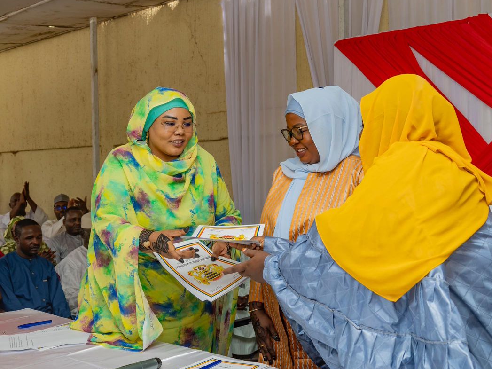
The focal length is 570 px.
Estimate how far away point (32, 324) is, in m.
2.29
